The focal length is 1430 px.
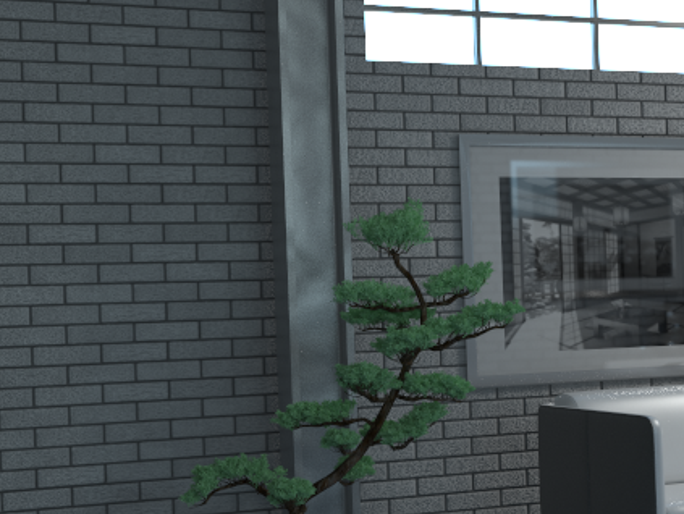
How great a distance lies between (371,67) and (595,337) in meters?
1.43

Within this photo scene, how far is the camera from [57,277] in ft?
17.3

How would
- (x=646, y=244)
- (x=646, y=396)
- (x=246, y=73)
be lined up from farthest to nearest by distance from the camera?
(x=646, y=244), (x=246, y=73), (x=646, y=396)

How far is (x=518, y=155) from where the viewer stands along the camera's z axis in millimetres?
5782

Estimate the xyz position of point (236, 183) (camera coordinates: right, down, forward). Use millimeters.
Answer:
(-385, -272, 5464)

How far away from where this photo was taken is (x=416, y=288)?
434 cm

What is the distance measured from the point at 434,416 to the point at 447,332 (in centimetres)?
31

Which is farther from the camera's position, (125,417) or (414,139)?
(414,139)

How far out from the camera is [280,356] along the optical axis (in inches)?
209

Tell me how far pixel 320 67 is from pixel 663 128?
62.3 inches

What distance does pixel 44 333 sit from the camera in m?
5.24

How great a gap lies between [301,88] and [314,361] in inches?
39.4

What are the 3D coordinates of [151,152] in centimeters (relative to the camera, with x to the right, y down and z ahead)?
(-69, -38, 538)

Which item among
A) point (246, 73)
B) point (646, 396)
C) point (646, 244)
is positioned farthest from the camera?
point (646, 244)

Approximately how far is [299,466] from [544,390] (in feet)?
3.82

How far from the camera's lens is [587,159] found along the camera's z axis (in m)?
5.87

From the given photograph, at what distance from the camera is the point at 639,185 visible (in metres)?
5.94

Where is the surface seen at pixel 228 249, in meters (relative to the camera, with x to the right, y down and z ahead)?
(-0.41, -0.02, 5.44)

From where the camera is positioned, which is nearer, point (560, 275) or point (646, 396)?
point (646, 396)

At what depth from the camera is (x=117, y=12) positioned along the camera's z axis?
537 cm

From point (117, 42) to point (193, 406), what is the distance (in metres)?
1.35

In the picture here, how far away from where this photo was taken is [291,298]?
5.19 metres

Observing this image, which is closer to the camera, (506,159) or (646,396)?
(646,396)
